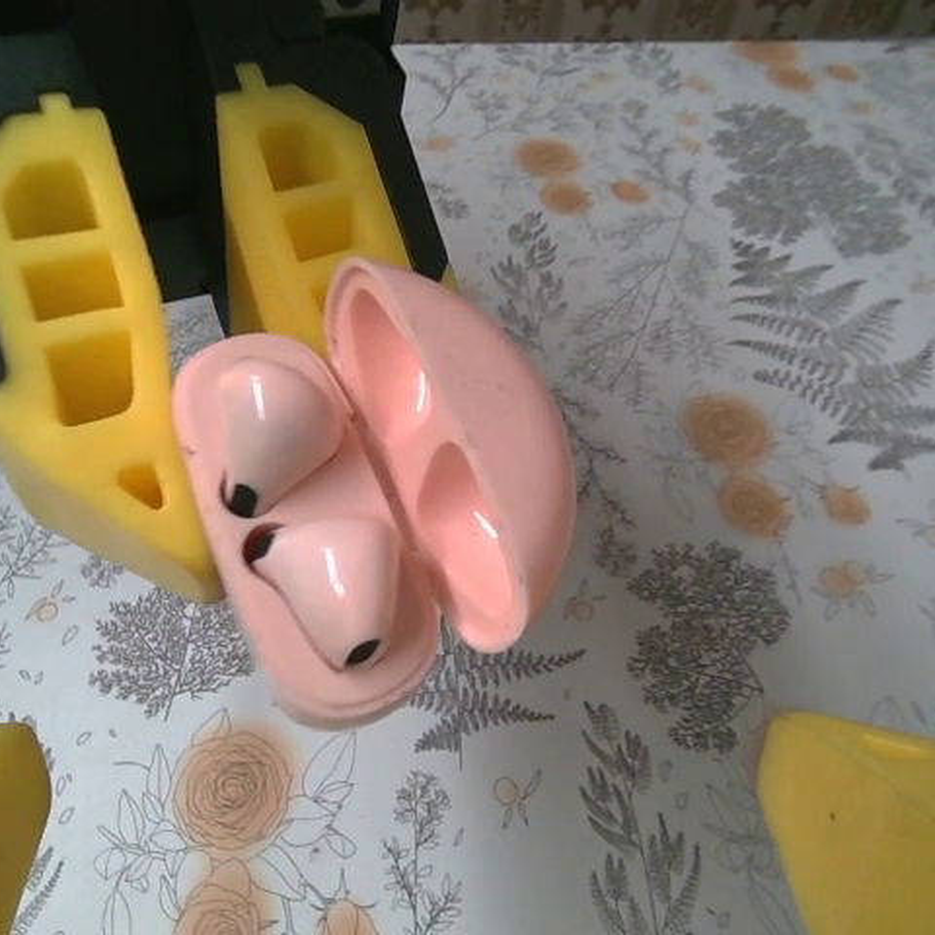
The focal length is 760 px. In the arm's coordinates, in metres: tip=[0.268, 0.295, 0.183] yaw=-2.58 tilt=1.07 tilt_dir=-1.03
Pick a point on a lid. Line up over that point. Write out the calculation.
Lid: at (478, 439)
Where the gripper would land: (405, 756)
Gap right in the picture ≈ 0.006 m
Gap up in the picture ≈ 0.021 m
Picture right, in the arm's axes = (cos(yaw), sin(yaw)) = (cos(-2.58), sin(-2.58)) = (-0.846, -0.533)
Picture up, in the arm's axes = (-sin(yaw), cos(yaw)) = (0.533, -0.846)
Move = gap right × picture right + gap up × picture up = 0.006 × (-0.846, -0.533) + 0.021 × (0.533, -0.846) = (0.006, -0.021) m
Goal = tip + move = (0.268, 0.295) + (0.006, -0.021) = (0.274, 0.274) m
Distance to move = √(0.006² + (-0.021)²) = 0.022 m
Lined up before moving (within 0.02 m)? 0.022 ≥ 0.02, so no
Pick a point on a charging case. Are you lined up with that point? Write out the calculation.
Charging case: at (322, 673)
Where the gripper would land: (405, 756)
Gap right in the picture ≈ -0.010 m
Gap up in the picture ≈ 0.004 m
Picture right, in the arm's axes = (cos(yaw), sin(yaw)) = (cos(-2.58), sin(-2.58)) = (-0.846, -0.533)
Picture up, in the arm's axes = (-sin(yaw), cos(yaw)) = (0.533, -0.846)
Move = gap right × picture right + gap up × picture up = -0.010 × (-0.846, -0.533) + 0.004 × (0.533, -0.846) = (0.011, 0.002) m
Goal = tip + move = (0.268, 0.295) + (0.011, 0.002) = (0.279, 0.297) m
Distance to move = √(0.011² + 0.002²) = 0.011 m
Lined up (within 0.02 m)? 0.011 < 0.02, so yes
